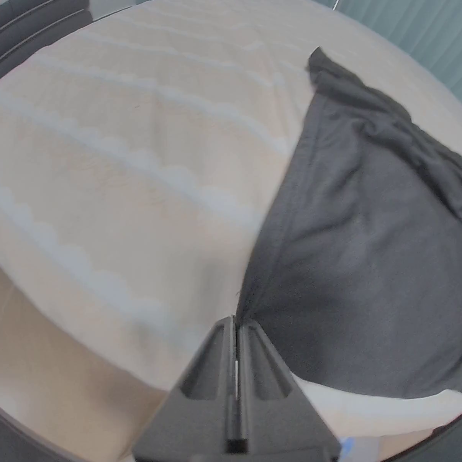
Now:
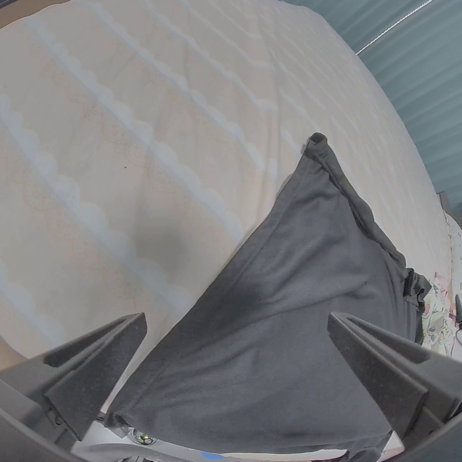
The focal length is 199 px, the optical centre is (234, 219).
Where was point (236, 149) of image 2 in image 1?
[237, 76]
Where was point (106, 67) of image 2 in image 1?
[106, 60]
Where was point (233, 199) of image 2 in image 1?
[248, 108]
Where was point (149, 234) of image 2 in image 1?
[169, 146]
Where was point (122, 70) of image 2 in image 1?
[119, 58]
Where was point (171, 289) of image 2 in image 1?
[202, 191]
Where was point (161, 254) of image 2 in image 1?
[184, 160]
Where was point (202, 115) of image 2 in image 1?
[197, 63]
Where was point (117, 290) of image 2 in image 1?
[140, 202]
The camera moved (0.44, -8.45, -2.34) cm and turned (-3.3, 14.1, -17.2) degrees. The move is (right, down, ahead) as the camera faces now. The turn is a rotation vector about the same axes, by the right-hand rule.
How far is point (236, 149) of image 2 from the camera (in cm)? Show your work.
Same point in image 1: (237, 76)
Lens distortion: too large to triangulate
Estimated depth ≈ 19.3 cm
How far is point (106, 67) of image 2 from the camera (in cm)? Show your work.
Same point in image 1: (106, 60)
Lens distortion: too large to triangulate
Estimated depth ≈ 14.4 cm
